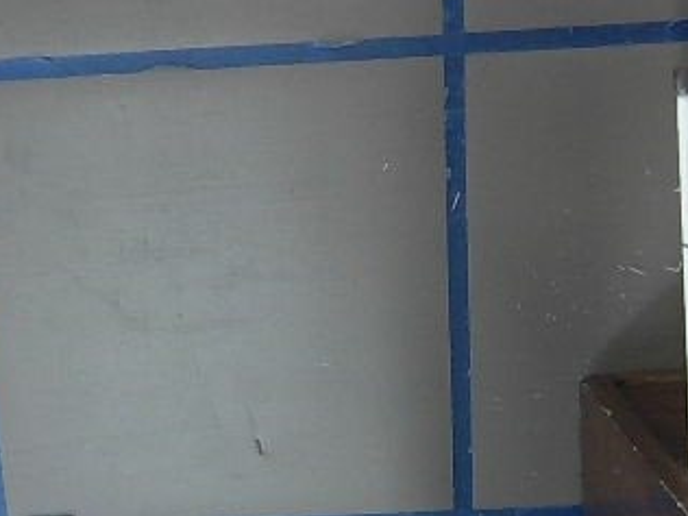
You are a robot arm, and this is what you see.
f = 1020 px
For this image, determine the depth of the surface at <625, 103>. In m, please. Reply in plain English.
Maybe 0.479 metres.
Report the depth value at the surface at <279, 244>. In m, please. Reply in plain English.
0.489 metres or so.
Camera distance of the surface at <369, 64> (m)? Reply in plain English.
Looks like 0.473 metres.
